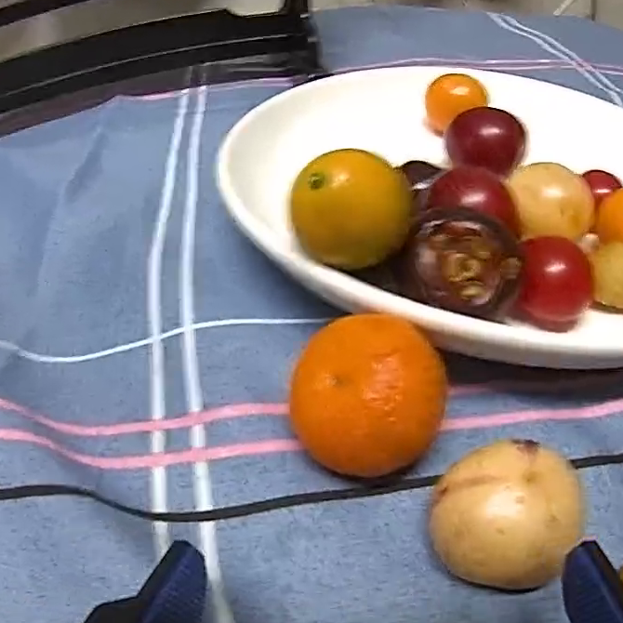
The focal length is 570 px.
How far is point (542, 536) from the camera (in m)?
0.130
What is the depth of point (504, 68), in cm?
38.5
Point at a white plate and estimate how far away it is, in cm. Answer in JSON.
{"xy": [271, 131], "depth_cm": 25.8}
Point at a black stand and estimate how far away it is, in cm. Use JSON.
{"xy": [88, 66], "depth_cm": 32.6}
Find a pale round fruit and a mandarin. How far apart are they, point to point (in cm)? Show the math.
Pale round fruit: pixel (508, 514), depth ≈ 13.1 cm
Mandarin: pixel (366, 393), depth ≈ 14.5 cm
Difference in the image plane ≈ 4.4 cm
Depth difference = 14.5 - 13.1 = 1.4 cm
Distance = √(difference in the image plane² + depth difference²) = √(4.4² + 1.4²) = 4.6 cm
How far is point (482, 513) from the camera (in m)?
0.132
